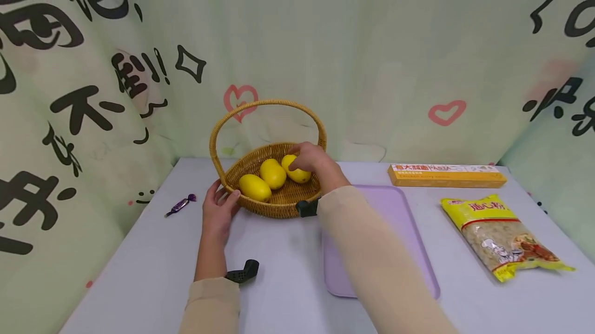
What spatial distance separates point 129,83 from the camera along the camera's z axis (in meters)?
0.536

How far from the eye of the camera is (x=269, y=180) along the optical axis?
582mm

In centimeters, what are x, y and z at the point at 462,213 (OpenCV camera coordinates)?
(39.3, 11.9, 51.5)

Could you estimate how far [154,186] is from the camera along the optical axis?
2.064 ft

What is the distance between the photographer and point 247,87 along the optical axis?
1.888 feet

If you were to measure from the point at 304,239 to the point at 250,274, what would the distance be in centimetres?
13.8

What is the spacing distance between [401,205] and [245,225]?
1.279ft

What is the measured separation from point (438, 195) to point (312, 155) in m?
0.398

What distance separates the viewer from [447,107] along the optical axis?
569mm

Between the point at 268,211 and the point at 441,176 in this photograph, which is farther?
the point at 441,176

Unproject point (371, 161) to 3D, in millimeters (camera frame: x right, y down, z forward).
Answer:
(255, -19, 704)

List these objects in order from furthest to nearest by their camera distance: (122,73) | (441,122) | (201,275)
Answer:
(441,122) → (122,73) → (201,275)

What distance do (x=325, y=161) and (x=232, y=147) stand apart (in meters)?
0.370

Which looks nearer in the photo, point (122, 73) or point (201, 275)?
point (201, 275)

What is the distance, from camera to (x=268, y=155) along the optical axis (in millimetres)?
679

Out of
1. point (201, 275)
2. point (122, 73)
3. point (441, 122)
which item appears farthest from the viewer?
point (441, 122)

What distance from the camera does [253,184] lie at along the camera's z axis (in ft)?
1.826

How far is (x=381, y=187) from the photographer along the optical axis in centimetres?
61.1

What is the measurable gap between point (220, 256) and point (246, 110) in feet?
1.315

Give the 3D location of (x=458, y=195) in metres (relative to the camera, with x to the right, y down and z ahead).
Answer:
(0.446, 0.085, 0.598)

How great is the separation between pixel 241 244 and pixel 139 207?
0.340 m

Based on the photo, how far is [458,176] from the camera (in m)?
0.605

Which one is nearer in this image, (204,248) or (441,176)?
(204,248)
